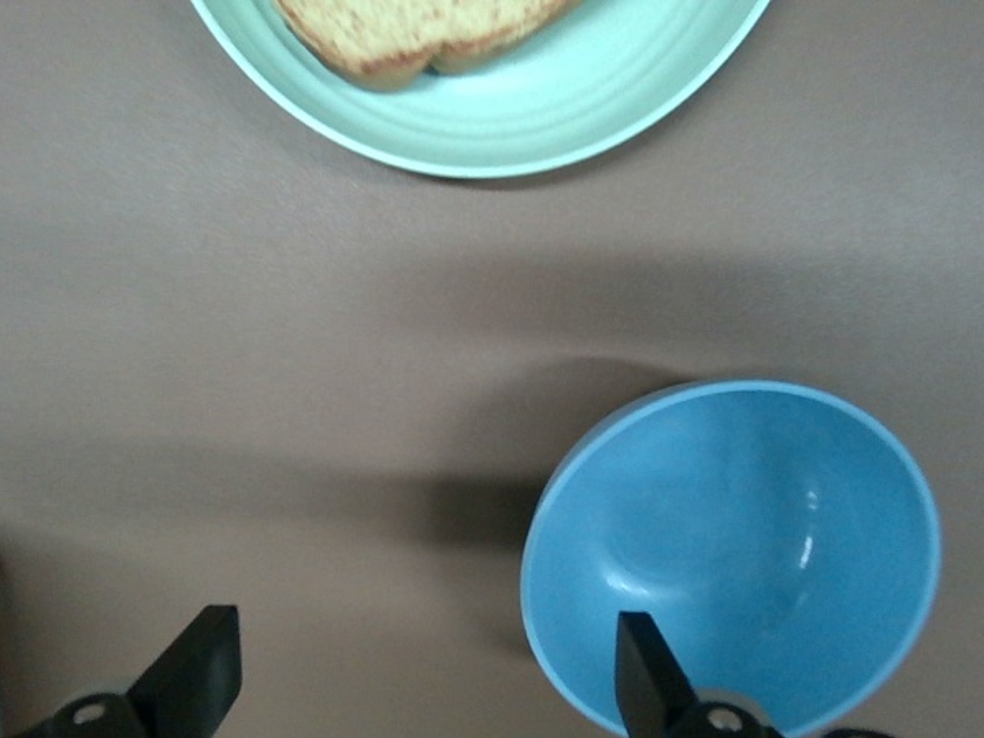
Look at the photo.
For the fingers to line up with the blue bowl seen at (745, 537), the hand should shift 0.12 m to the right.
